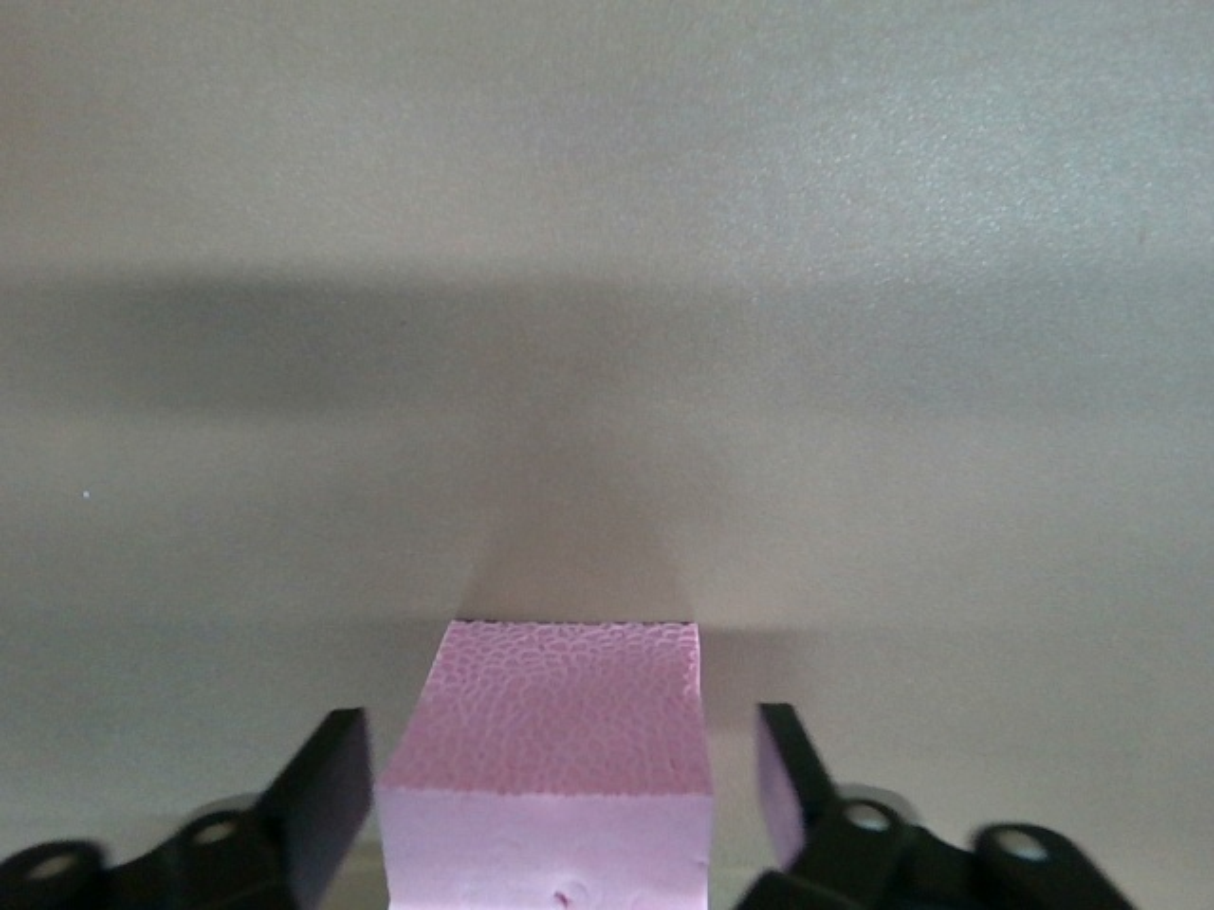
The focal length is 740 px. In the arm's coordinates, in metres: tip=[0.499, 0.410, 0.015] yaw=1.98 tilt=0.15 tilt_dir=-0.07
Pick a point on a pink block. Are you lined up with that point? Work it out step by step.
Pink block: pixel (545, 759)
Spot straight below the gripper: (563, 725)
Error right in the image ≈ 0.001 m
Error up in the image ≈ 0.014 m (measured parallel to the ground, though from here the point appears below the landing spot)
Image right, in the arm's axes = (cos(yaw), sin(yaw)) = (cos(1.98), sin(1.98)) = (-0.398, 0.917)
Image up, in the arm's axes = (-sin(yaw), cos(yaw)) = (-0.917, -0.398)
Move = error right × image right + error up × image up = 0.001 × (-0.398, 0.917) + 0.014 × (-0.917, -0.398) = (-0.013, -0.005) m
New position = tip + move = (0.499, 0.410) + (-0.013, -0.005) = (0.486, 0.405) m
Length of the move = √((-0.013)² + (-0.005)²) = 0.014 m
Lined up (within 0.02 m)? 0.014 < 0.02, so yes
